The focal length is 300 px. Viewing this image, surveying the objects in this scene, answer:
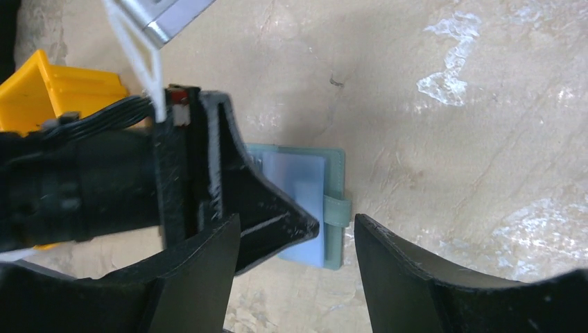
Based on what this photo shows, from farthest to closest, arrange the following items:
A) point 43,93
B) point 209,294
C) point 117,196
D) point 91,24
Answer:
1. point 91,24
2. point 43,93
3. point 117,196
4. point 209,294

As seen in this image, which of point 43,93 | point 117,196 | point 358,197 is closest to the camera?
point 117,196

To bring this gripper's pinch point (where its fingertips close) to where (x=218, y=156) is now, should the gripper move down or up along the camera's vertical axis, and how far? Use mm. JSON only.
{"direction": "up", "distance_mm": 33}

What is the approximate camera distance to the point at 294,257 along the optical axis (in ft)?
0.873

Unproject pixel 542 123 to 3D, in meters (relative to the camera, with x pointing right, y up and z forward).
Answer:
(0.150, 0.029, 0.183)

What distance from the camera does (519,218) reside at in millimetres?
196

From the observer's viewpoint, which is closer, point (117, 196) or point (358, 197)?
point (117, 196)

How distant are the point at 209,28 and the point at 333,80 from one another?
0.443 ft

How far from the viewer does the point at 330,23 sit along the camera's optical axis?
0.232m

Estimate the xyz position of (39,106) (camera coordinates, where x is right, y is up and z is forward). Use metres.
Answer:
(-0.308, 0.076, 0.353)

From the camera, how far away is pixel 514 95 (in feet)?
0.615

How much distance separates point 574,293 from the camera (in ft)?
0.111

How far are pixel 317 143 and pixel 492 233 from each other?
142 mm

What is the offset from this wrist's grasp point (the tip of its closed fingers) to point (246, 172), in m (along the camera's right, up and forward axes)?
(-0.027, 0.025, 0.014)

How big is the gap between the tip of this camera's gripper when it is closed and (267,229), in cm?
4.2

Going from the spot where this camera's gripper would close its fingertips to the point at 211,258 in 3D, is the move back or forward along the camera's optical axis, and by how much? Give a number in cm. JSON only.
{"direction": "back", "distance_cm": 4.9}

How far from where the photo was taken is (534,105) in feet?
0.603

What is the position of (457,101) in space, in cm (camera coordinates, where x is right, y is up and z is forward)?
(10.7, 4.7, 20.2)

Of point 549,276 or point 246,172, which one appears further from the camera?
point 549,276

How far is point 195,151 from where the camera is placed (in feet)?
0.478

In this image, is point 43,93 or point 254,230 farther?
point 43,93

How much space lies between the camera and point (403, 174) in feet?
0.735

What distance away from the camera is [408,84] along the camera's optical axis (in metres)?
0.214

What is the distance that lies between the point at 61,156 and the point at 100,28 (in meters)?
0.299

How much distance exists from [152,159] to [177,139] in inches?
0.74

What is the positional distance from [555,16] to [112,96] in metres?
0.386

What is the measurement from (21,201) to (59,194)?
1.3 cm
